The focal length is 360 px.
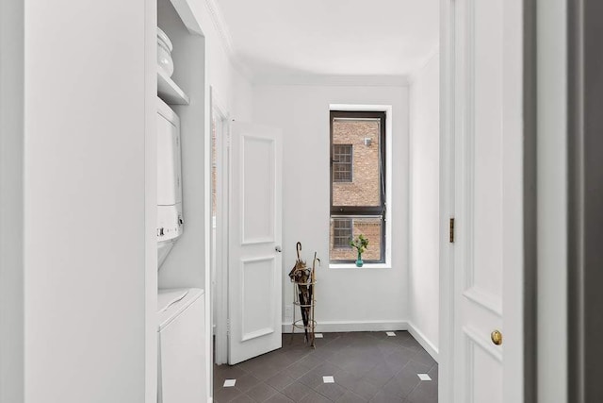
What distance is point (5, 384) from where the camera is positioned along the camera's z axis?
0.53 meters

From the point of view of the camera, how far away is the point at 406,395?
247cm

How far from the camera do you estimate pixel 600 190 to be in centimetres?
39

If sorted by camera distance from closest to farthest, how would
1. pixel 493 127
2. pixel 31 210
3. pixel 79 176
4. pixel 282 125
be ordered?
pixel 31 210
pixel 79 176
pixel 493 127
pixel 282 125

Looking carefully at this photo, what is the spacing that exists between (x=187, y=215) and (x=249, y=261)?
117cm

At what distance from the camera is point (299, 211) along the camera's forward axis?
375 cm

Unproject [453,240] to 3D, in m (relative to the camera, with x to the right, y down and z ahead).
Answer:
(0.56, 0.14, 1.32)

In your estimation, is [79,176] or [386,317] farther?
[386,317]

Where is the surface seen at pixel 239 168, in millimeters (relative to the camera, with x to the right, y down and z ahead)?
(-524, -280, 3035)

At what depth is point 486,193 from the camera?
1132 mm

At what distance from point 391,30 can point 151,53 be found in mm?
2149

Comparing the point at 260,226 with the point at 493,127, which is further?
the point at 260,226

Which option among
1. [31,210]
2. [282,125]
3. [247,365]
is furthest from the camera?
[282,125]

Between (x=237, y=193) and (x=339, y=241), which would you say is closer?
(x=237, y=193)

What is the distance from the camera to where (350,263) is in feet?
13.1

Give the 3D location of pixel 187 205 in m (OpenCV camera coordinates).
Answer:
(-0.65, 0.02, 2.02)

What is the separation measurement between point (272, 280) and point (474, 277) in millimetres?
2280

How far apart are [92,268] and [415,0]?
241 cm

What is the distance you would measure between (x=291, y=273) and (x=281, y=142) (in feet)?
4.06

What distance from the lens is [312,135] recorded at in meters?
3.76

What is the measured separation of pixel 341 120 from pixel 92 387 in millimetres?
3622

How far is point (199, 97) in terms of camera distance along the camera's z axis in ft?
6.63

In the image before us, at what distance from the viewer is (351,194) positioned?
4.03m
